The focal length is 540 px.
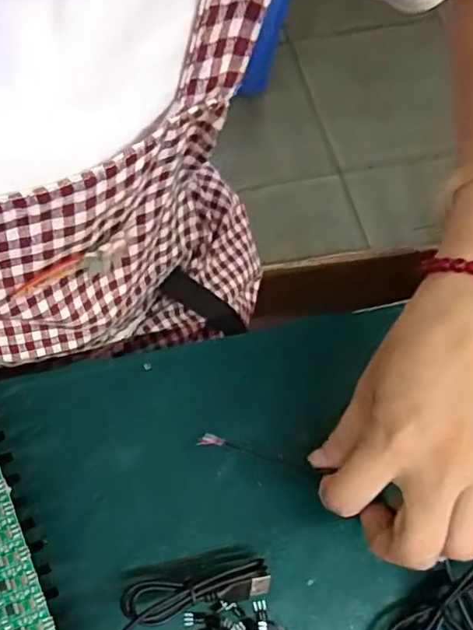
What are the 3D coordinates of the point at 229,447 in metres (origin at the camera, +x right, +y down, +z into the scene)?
(-0.005, 0.081, 0.312)

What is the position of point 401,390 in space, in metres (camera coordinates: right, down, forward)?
(0.072, 0.038, 0.254)

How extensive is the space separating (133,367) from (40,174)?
0.139 m

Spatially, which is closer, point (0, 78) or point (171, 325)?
point (0, 78)

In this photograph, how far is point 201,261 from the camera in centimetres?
45.9

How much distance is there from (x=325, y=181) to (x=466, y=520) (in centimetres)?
122.2

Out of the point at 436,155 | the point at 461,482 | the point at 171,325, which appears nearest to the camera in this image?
the point at 461,482

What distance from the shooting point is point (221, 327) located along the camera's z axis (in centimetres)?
46.1

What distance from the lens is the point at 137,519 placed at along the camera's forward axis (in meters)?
0.283

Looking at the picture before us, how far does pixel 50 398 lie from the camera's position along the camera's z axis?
0.305 metres

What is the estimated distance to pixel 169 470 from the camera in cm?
29.6

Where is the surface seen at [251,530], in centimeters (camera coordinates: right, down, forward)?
(0.9, 12.4, 29.5)

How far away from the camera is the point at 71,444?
0.973 feet

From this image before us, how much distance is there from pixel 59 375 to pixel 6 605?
135mm

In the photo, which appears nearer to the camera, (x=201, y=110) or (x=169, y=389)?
(x=201, y=110)

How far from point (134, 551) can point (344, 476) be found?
0.396 ft

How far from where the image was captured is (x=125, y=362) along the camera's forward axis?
0.324m

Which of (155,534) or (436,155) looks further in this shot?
(436,155)

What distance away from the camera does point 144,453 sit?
0.298 meters

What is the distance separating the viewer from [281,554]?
0.965ft

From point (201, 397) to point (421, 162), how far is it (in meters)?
1.291

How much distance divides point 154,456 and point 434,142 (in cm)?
138.1

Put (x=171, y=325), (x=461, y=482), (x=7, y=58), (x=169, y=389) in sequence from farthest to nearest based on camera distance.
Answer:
(x=171, y=325) > (x=169, y=389) > (x=461, y=482) > (x=7, y=58)
